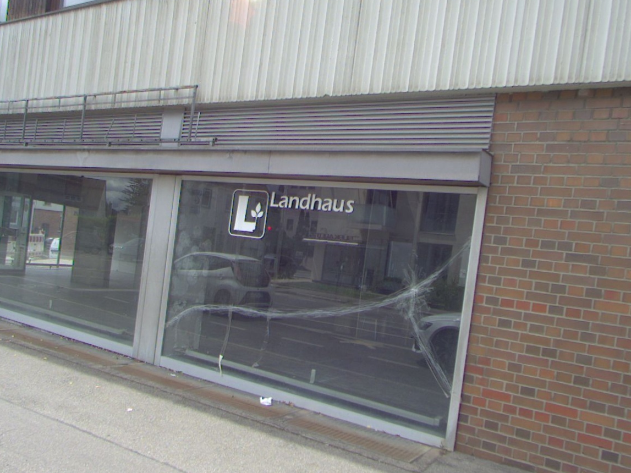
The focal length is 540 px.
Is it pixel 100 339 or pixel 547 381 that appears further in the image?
pixel 100 339

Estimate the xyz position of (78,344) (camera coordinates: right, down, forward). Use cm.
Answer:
(-324, 142, 726)

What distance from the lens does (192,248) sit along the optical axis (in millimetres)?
6786

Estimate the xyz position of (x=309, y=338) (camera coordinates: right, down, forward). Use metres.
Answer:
(-0.11, 1.79, 9.78)

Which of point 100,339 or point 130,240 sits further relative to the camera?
point 130,240

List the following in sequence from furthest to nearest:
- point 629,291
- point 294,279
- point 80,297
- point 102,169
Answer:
point 294,279 > point 80,297 > point 102,169 > point 629,291

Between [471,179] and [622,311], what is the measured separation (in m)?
1.48

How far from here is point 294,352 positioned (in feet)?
26.4

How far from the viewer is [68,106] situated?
7442 mm

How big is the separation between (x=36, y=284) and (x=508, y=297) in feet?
38.3

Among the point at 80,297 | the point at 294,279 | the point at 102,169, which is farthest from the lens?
the point at 294,279

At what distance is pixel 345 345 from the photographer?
963 cm

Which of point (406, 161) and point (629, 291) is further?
point (406, 161)

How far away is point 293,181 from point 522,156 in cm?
224

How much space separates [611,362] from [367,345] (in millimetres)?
6076

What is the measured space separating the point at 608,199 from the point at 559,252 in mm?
512

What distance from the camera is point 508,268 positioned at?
4.58 meters

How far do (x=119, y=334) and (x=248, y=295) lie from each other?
19.4 ft

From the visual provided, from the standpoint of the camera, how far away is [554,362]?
4328 millimetres

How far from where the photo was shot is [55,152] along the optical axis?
7.33 m

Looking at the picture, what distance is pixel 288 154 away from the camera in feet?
17.5

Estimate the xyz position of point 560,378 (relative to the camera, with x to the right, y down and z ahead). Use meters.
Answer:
(1.94, 1.08, 4.30)

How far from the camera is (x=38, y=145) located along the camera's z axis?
26.5 feet
